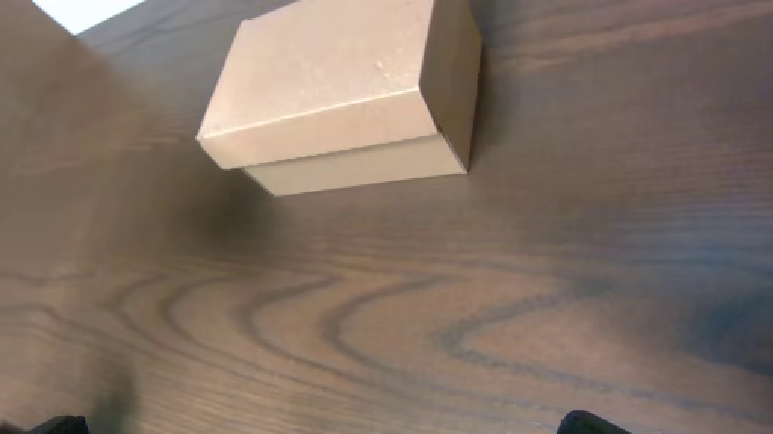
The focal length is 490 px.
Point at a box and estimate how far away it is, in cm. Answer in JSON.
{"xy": [344, 99], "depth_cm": 32.8}
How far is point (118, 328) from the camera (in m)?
0.545
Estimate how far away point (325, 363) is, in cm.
38.4
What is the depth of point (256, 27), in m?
0.432
